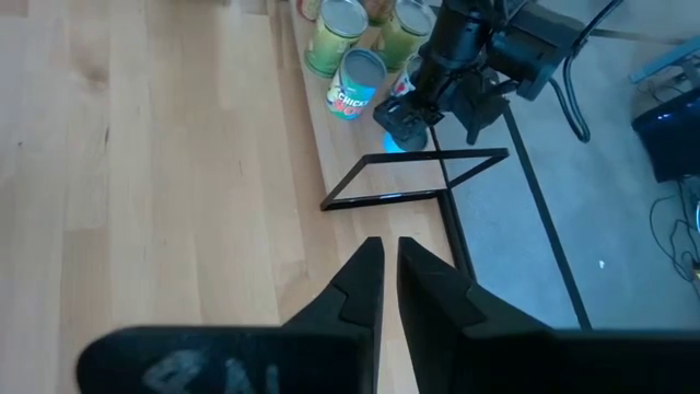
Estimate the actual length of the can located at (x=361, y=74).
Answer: 4.0 in
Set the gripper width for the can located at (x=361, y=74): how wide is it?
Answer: 2.4 in
